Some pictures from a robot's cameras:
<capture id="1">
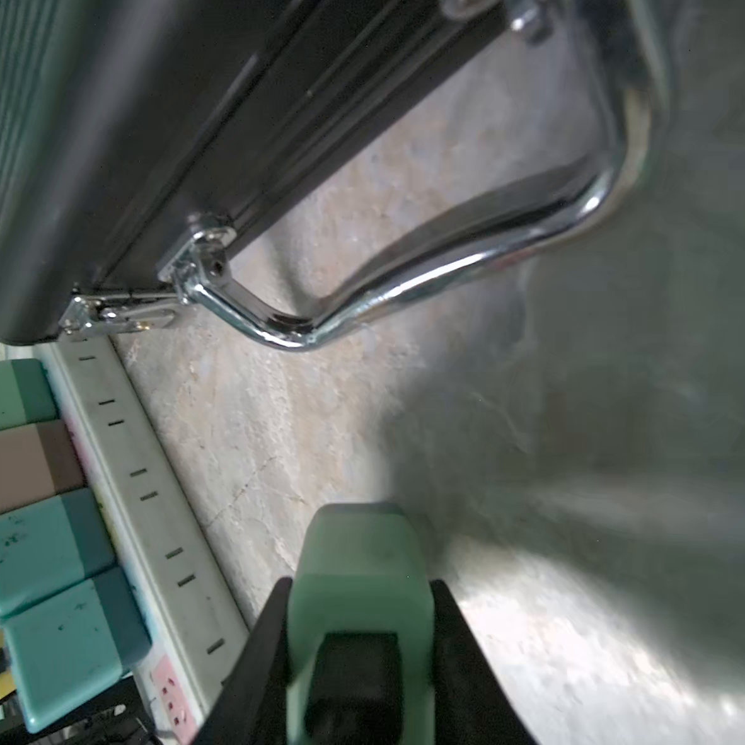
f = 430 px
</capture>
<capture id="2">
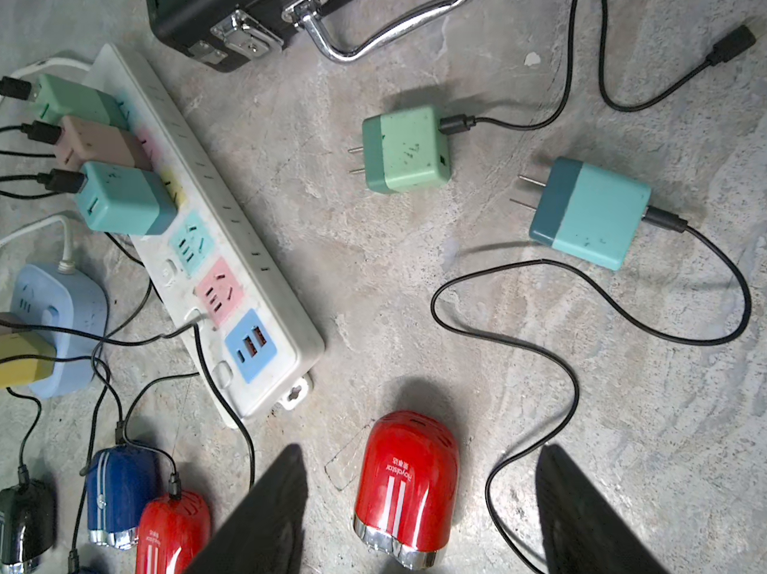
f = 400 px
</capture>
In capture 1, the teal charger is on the left.
